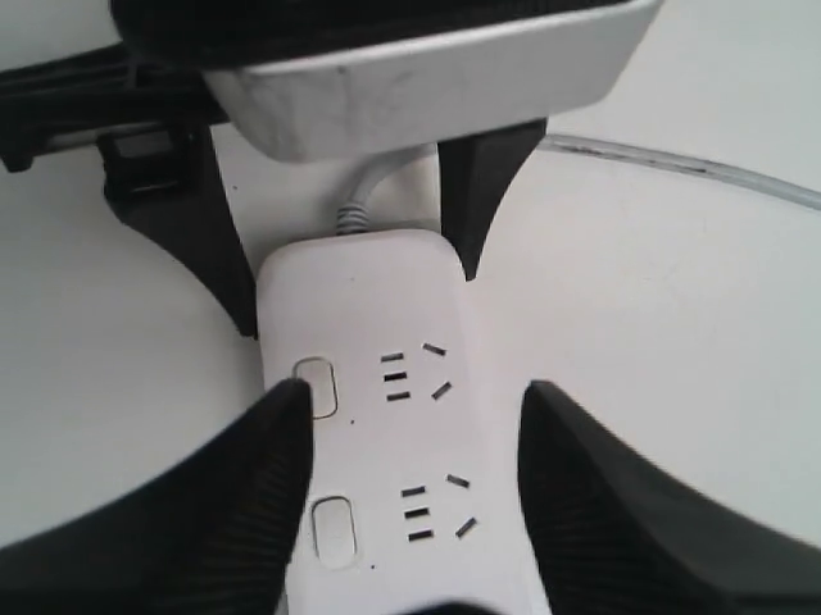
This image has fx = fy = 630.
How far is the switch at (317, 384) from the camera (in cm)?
19.2
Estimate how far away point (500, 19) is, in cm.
9.1
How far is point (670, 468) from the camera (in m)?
0.24
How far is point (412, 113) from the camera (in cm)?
10.0
